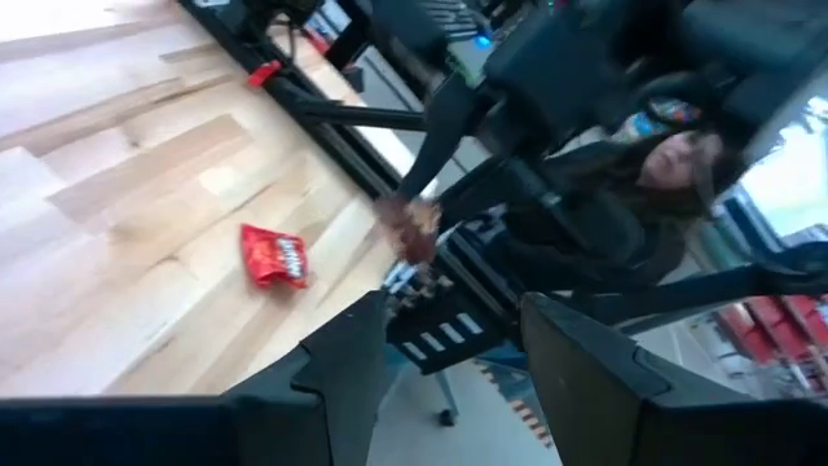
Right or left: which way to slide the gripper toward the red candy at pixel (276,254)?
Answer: Left for the red candy at pixel (276,254).
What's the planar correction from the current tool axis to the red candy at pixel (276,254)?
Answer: It's 15.6 centimetres left and 10.8 centimetres down in the gripper's frame.
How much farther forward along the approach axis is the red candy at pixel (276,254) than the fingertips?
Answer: Roughly 30.0 centimetres.
